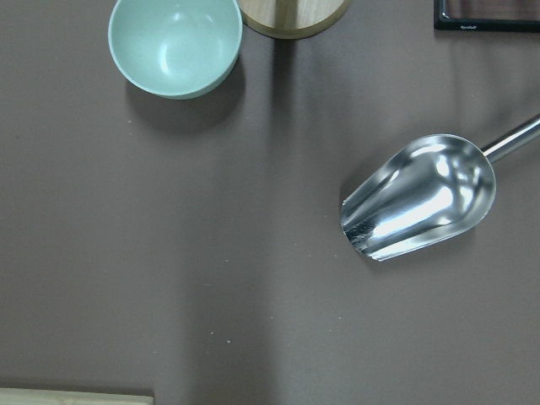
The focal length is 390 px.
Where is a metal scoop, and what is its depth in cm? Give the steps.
Location: (434, 190)
Endpoints: (427, 136), (462, 231)
Span in pixels = sqrt((462 - 427)^2 + (231 - 136)^2) = 101 px
Real span ≈ 9.8 cm
Depth = focal length * real span / span in pixels = 390 * 9.8 / 101 = 37.8 cm
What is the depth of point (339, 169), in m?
0.42
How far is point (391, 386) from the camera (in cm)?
39.2
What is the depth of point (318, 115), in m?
0.43
